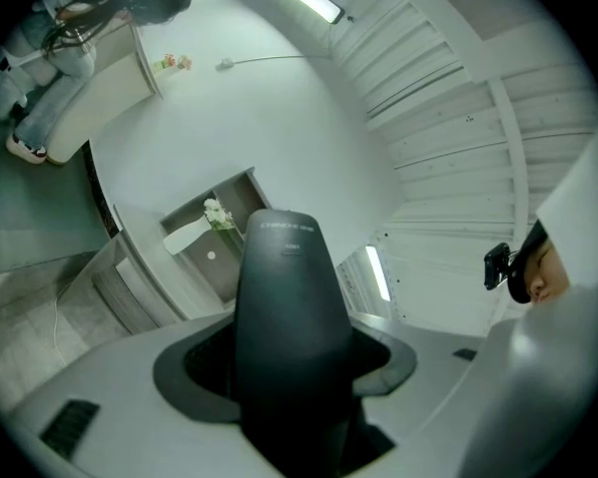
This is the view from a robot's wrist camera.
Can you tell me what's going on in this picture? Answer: A fisheye view, tilted on its side, shows a dark gripper part in front of a pale room with white flowers on a shelf, a person in a cap at the right and another person partly visible at the upper left.
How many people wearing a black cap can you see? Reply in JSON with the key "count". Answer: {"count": 1}
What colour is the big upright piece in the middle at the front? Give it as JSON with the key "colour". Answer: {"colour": "black"}
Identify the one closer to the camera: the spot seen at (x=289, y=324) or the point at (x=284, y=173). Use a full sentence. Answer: Between the spot seen at (x=289, y=324) and the point at (x=284, y=173), the one closer to the camera is the spot seen at (x=289, y=324).
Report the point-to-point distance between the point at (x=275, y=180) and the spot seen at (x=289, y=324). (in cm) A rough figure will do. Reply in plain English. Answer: Straight-line distance, the point at (x=275, y=180) to the spot seen at (x=289, y=324): 104 cm.
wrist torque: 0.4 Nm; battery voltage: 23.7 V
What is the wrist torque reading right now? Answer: 0.4 Nm
